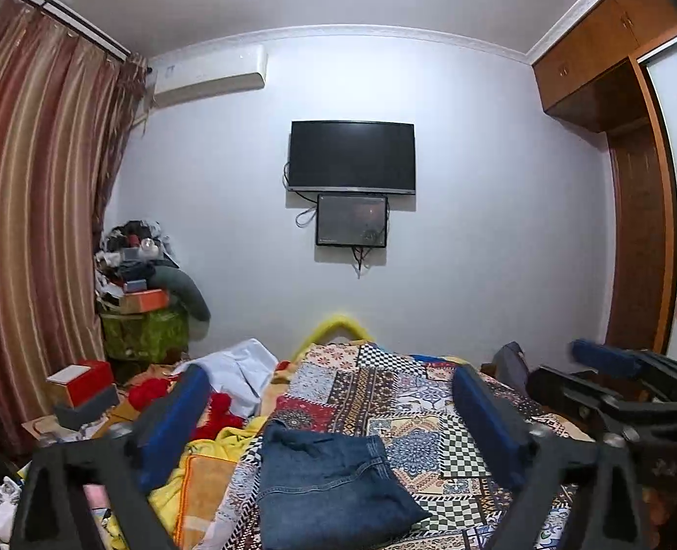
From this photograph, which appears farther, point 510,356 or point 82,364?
point 510,356

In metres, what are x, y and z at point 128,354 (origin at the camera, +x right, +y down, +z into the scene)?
(-1.194, 0.447, 1.365)

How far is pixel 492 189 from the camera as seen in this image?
1683mm

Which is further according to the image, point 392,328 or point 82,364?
point 392,328

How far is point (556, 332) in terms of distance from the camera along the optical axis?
5.729 ft

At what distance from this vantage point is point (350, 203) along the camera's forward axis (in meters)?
1.667

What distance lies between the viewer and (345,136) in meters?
1.635

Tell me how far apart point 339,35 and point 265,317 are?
200.6 centimetres

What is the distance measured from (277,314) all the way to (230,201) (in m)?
0.763

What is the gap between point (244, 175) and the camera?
5.693ft

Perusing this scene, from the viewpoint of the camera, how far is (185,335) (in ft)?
5.762

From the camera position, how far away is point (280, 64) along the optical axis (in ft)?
5.407

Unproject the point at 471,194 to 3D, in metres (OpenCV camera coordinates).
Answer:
(0.827, -0.500, 1.693)

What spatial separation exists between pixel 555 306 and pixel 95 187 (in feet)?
10.673

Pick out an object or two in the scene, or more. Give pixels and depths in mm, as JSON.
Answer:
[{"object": "bed", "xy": [432, 423], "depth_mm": 602}, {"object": "jeans", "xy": [335, 494], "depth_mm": 367}]

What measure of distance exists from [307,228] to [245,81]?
3.580 ft

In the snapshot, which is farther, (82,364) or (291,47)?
(291,47)

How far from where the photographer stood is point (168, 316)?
1.545m
